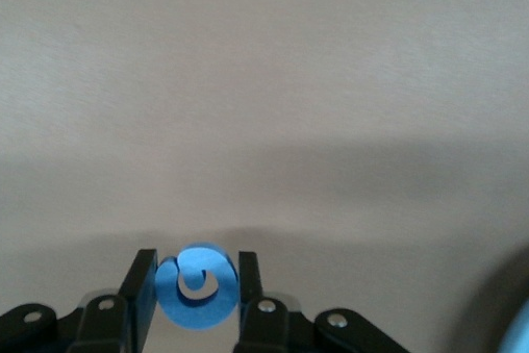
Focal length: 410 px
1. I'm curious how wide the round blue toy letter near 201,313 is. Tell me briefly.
The width of the round blue toy letter near 201,313 is 3.1 centimetres.
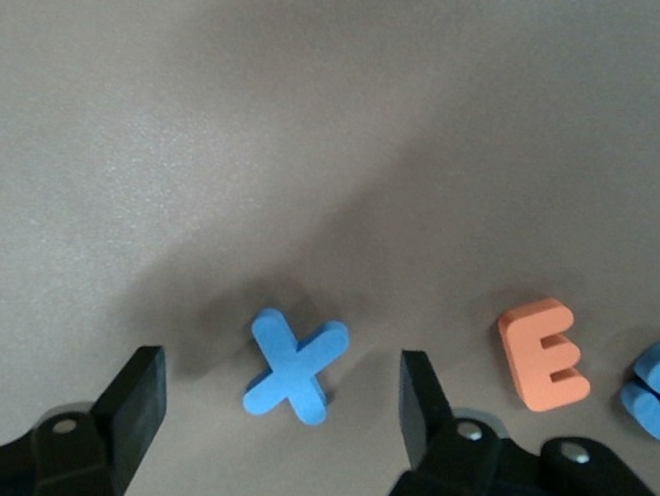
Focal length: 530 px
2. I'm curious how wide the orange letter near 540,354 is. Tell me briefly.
The width of the orange letter near 540,354 is 2.1 centimetres.
